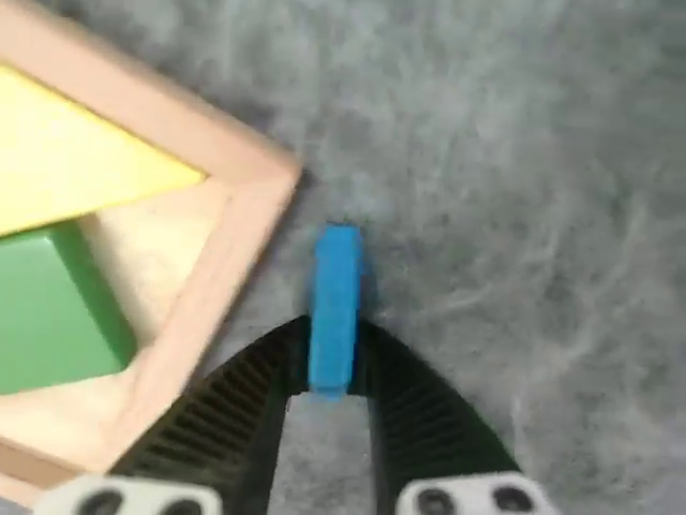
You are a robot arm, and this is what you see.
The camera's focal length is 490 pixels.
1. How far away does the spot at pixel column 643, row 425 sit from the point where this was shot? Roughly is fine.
Roughly 5 inches
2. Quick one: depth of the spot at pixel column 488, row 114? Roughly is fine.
Roughly 4 inches
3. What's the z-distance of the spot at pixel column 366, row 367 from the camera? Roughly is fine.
Roughly 4 inches
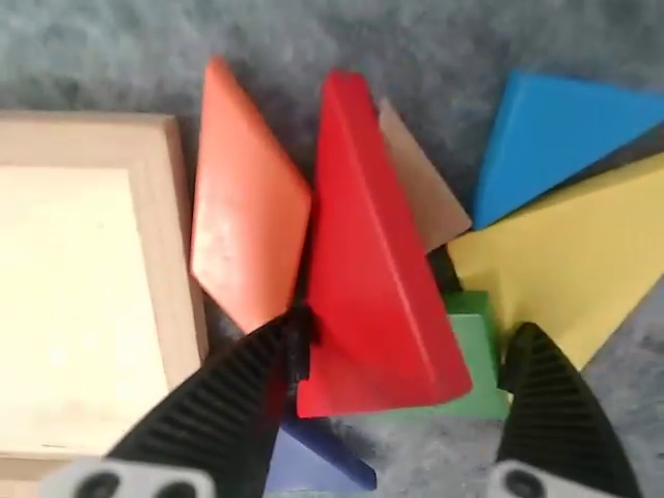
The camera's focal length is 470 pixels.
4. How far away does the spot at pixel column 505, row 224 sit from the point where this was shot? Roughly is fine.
Roughly 4 inches
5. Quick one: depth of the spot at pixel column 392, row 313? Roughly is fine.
Roughly 3 inches
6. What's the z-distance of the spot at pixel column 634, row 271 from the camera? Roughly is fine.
Roughly 4 inches
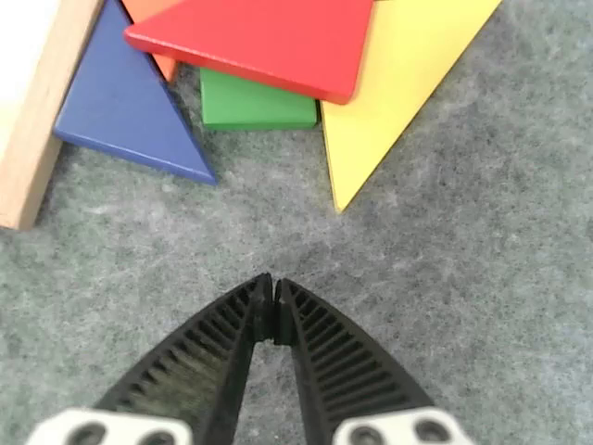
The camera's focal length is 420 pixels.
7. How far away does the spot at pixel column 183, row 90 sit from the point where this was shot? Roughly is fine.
Roughly 5 inches
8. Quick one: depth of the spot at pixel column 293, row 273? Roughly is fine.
Roughly 5 inches
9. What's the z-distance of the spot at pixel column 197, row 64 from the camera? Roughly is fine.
Roughly 5 inches
